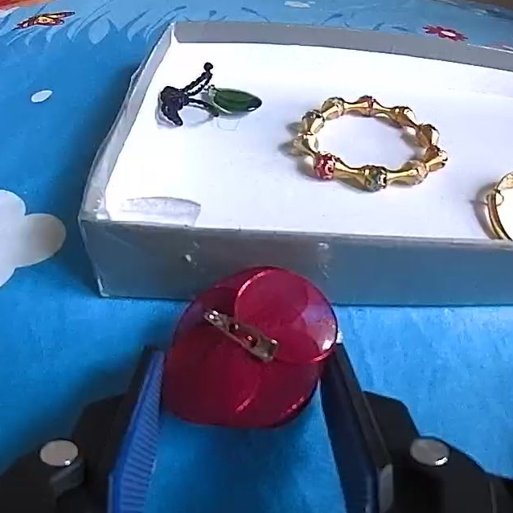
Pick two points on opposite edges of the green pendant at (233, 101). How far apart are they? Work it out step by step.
Actual size: about 2.7 cm
Opposite edges: (208, 99), (261, 105)
Size in pixels = sqrt((261 - 208)^2 + (105 - 99)^2) = 53 px
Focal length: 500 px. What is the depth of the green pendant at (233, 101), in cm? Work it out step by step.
Depth = focal length * actual size / size in pixels = 500 * 2.7 / 53 = 25.5 cm
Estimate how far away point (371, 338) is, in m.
0.149
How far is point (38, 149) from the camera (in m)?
0.222
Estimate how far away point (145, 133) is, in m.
0.207
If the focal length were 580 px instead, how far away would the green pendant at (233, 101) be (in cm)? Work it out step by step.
Depth = focal length * actual size / size in pixels = 580 * 2.7 / 53 = 29.5 cm
